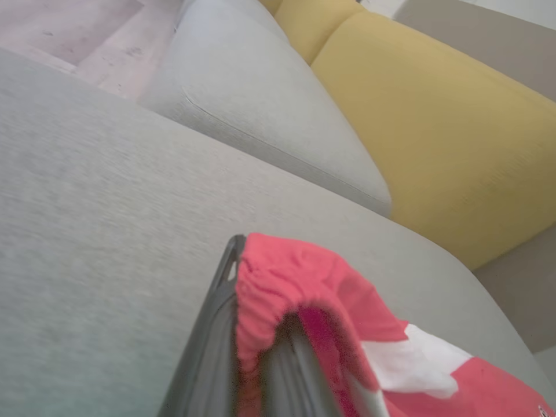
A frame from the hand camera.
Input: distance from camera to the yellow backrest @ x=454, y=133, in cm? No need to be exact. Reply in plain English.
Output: 69cm or so.
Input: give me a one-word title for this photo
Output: couch
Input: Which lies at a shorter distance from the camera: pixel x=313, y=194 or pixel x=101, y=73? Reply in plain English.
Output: I'd say pixel x=313, y=194.
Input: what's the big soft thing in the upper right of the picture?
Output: a yellow sofa cushion
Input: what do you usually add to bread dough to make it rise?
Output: yeast
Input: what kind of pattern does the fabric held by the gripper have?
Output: red and white patches
